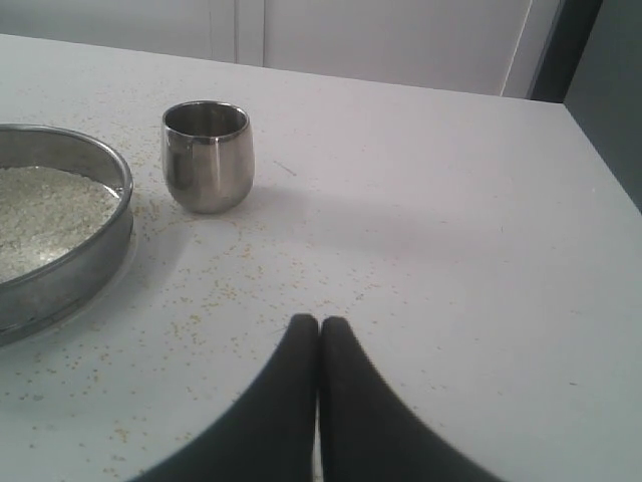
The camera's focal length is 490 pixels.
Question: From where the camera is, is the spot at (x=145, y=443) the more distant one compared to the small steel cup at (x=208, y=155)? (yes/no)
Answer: no

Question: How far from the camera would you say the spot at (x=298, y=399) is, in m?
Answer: approx. 0.078 m

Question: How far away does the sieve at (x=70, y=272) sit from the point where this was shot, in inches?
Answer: approx. 11.8 in

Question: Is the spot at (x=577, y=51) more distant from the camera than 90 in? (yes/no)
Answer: no

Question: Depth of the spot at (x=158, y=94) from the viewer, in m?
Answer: approx. 0.603 m

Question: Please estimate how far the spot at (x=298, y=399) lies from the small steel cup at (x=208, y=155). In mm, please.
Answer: approx. 311 mm

